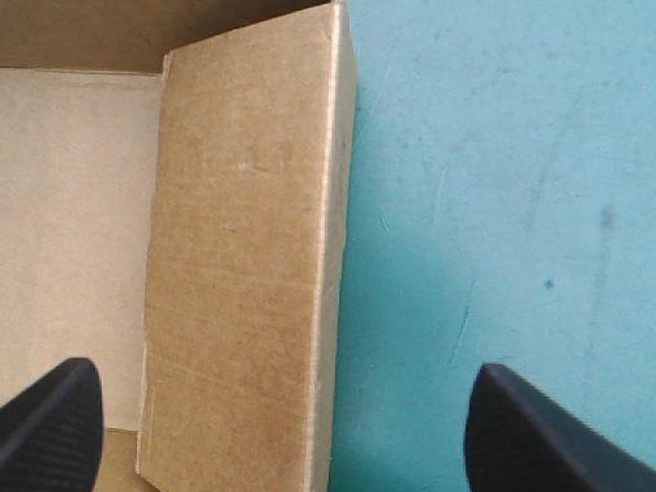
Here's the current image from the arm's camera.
Q1. What translation of the gripper, in its own frame, lands the fingertips on the box seen at (115, 133)?
A1. The move is 0.082 metres left, 0.008 metres up and 0.215 metres forward.

Q2. What's the lateral misalignment of the smooth teal-green cover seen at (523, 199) relative to the jaws?
A2. Should be 0.108 metres right.

Q3. How much reach is still needed along the approach axis to get level with the smooth teal-green cover?
A3. About 0.173 metres.

